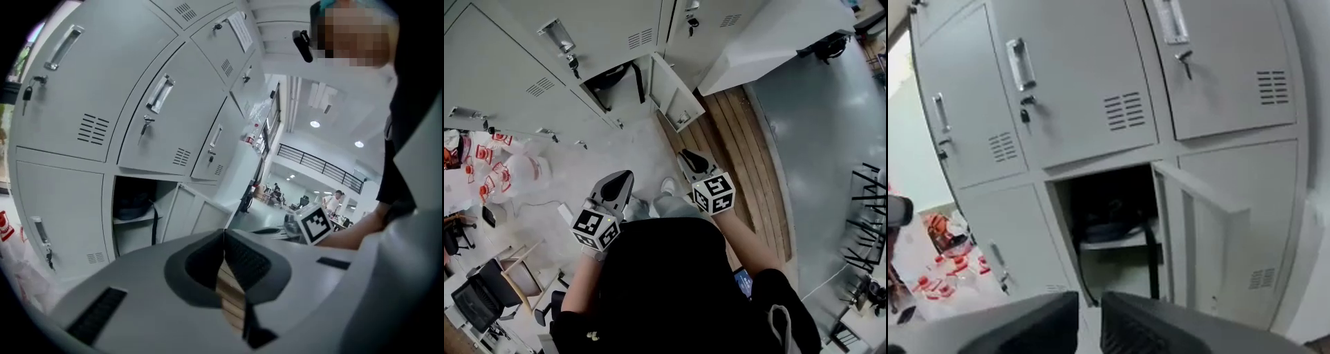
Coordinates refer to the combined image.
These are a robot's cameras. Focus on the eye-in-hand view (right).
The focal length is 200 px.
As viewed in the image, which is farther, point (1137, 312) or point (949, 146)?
point (949, 146)

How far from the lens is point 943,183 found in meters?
1.504

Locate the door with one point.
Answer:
(1193, 224)

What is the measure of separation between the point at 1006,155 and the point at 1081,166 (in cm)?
19.0

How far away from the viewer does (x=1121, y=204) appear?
1.712 ft

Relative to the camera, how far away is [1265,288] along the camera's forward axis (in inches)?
16.98

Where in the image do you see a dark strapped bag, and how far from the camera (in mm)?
(1110, 211), 521 mm

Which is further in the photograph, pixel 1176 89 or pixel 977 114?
pixel 977 114

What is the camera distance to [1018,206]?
0.474m

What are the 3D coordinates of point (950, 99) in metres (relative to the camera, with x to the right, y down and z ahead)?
(-0.407, -0.213, 0.420)

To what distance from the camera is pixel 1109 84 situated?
0.362 m

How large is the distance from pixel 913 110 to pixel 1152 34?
7.139 ft

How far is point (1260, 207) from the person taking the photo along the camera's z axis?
1.259ft

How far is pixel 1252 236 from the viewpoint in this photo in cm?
40.4

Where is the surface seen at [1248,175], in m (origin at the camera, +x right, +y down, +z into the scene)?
(0.287, -0.007, 0.373)

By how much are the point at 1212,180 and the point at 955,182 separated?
2.179ft

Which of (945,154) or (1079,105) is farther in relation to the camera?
(945,154)

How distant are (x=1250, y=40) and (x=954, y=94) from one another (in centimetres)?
66.3

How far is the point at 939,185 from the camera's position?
1.523 m
